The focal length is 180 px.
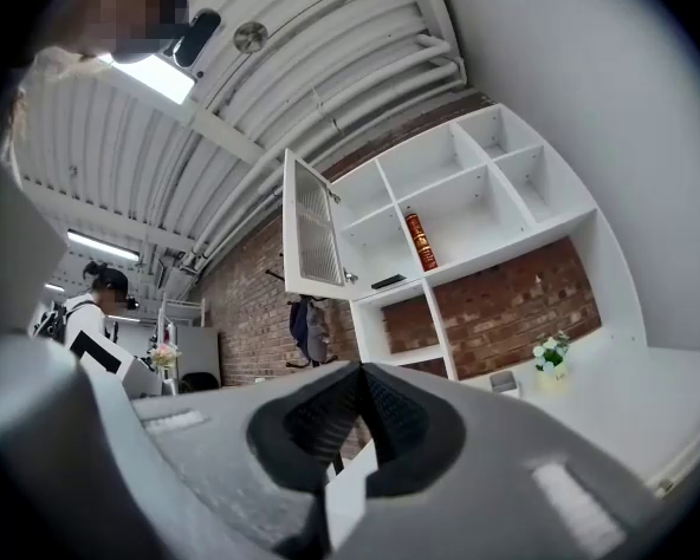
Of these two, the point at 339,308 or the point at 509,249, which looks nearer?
the point at 509,249

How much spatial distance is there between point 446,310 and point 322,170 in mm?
1586

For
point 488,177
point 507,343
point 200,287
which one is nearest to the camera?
point 488,177

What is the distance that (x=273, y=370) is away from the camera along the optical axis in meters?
1.373

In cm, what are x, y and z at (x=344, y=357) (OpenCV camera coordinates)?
(-3.5, 47.4, 104.8)

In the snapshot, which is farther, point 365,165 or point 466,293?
point 365,165

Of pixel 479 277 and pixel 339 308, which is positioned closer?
pixel 479 277

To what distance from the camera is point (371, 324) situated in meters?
0.760

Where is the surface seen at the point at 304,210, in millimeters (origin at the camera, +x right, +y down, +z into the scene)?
(-175, -263, 647)

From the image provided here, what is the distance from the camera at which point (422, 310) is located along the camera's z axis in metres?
0.855

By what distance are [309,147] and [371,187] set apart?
763mm

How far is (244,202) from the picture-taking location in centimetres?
174.9

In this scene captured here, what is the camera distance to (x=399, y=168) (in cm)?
86.2

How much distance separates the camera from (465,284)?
0.765m

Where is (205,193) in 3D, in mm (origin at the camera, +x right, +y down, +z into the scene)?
(-1824, -1073, 1772)

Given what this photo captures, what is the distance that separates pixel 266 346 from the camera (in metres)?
1.472

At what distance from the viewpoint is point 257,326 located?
1599mm

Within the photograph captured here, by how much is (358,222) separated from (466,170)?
50.0cm

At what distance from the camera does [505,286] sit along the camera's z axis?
0.663m

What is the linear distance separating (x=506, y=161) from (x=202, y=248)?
10.730ft

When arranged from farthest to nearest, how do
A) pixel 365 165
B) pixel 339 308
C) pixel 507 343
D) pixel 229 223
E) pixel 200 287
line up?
pixel 200 287 → pixel 229 223 → pixel 339 308 → pixel 365 165 → pixel 507 343

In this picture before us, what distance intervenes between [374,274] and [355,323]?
0.351 meters

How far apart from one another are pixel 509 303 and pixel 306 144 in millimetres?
1728
